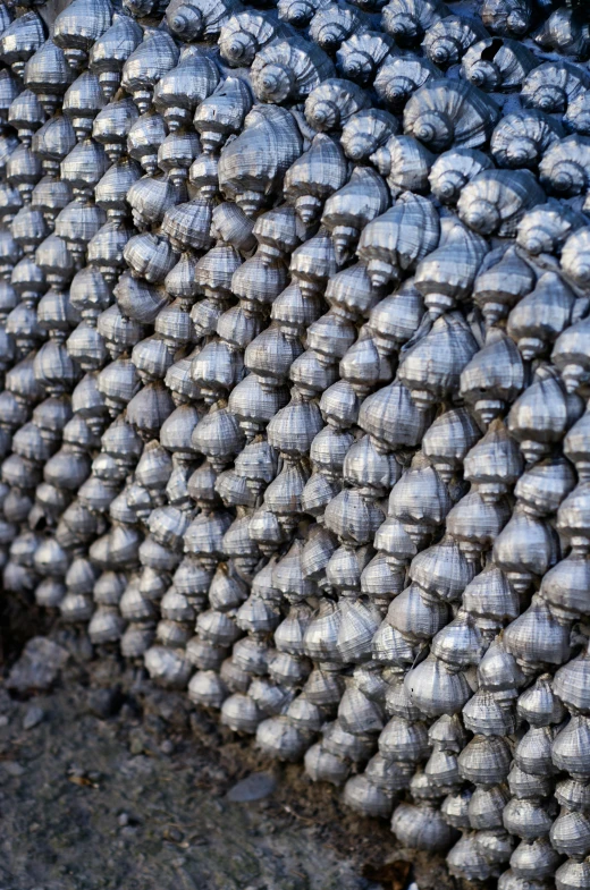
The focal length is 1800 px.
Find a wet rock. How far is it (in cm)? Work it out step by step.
Position in the image: (38, 666)
Endpoints: (14, 689), (57, 645)
Size in pixels = √((57 - 14)² + (689 - 645)²) = 62 px
Real size ≈ 5.9 cm
Distance from the camera = focal length × real size / size in pixels = 1800 × 5.9 / 62 = 171.3 cm
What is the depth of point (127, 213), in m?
1.50
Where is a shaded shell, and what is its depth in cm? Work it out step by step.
Position in the image: (259, 157)
Endpoints: (235, 202), (284, 109)
Size in pixels = √((284 - 235)² + (202 - 109)²) = 105 px
Real size ≈ 8.0 cm
Distance from the camera = focal length × real size / size in pixels = 1800 × 8.0 / 105 = 137.1 cm
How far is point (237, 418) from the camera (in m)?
1.45
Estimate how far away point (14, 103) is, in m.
1.55
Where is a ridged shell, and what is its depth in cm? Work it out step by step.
Position in the image: (451, 116)
Endpoints: (404, 113), (498, 117)
Size in pixels = √((498 - 404)² + (117 - 113)²) = 94 px
Real size ≈ 6.9 cm
Distance from the camera = focal length × real size / size in pixels = 1800 × 6.9 / 94 = 132.1 cm
